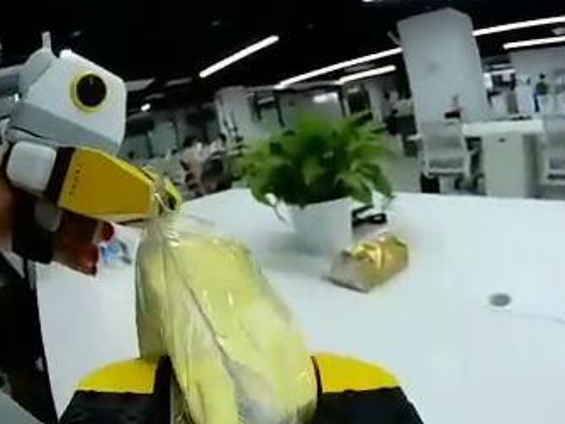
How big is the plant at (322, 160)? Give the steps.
True size ≈ 34.7 cm
Edges: (237, 166), (385, 157)
Apparent size = √((385 − 237)² + (166 − 157)²) = 148 px
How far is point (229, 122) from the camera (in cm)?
537.7
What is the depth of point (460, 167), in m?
2.823
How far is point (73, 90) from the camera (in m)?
0.207
